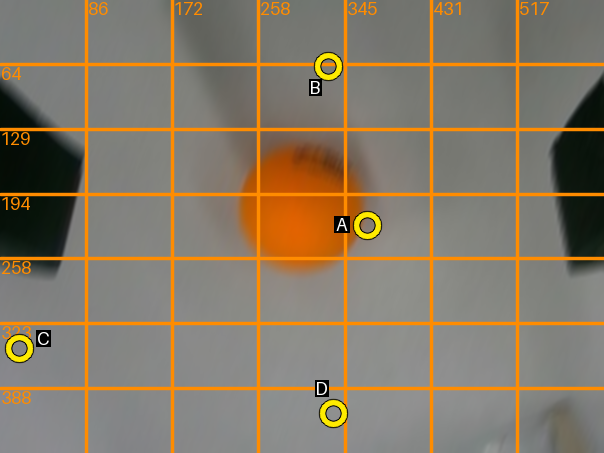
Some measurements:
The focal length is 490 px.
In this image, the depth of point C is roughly 20.5 centimetres.
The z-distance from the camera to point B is 16.4 centimetres.
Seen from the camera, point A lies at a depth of 18.2 centimetres.
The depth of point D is 21.2 centimetres.
